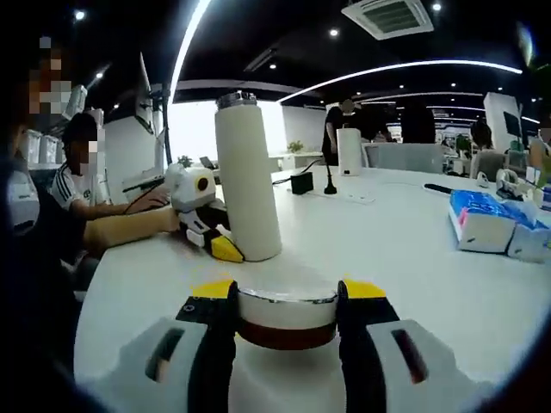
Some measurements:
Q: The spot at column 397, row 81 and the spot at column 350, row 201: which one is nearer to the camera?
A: spot at column 350, row 201
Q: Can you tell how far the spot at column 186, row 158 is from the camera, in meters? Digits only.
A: 2.84
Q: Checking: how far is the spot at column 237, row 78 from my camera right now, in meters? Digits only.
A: 3.46
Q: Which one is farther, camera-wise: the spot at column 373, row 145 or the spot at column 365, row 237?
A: spot at column 373, row 145
